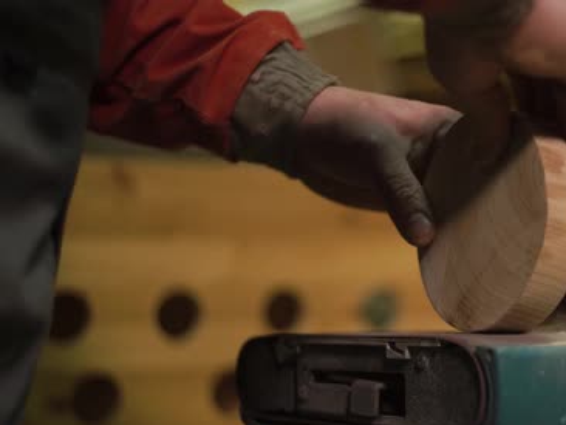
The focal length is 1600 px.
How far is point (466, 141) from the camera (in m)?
1.29
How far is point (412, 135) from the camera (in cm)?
138.8
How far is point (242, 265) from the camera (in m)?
1.86
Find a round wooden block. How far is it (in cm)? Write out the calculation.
Pixel: (503, 231)
Edges: (483, 329), (525, 122)
Apparent span = √((525 - 483)² + (329 - 122)²) = 211 px
Real span ≈ 16.3 cm
Distance from the camera = focal length × real span / apparent span = 1600 × 16.3 / 211 = 123.6 cm
